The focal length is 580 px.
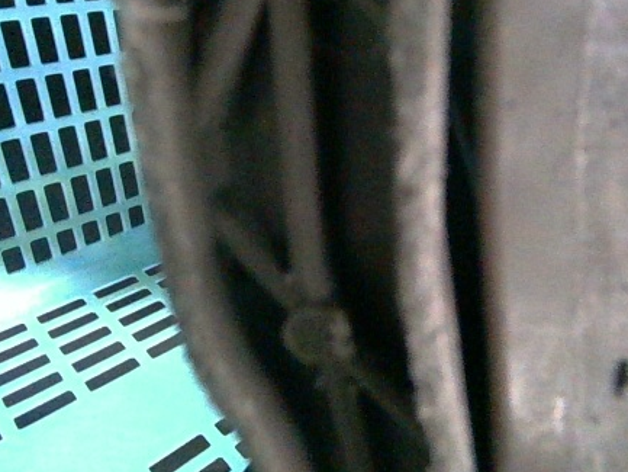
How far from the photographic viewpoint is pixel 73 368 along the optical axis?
0.272 metres

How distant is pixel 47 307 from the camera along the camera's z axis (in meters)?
0.309

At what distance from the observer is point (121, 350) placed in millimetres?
280

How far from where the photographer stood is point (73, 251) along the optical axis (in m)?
0.317

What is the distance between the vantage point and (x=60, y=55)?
0.912 feet
